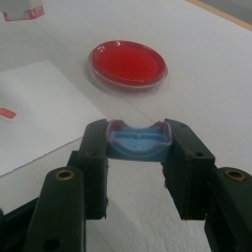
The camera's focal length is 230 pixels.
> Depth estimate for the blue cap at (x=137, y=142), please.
8.0 cm
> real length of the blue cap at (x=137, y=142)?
2.3 cm
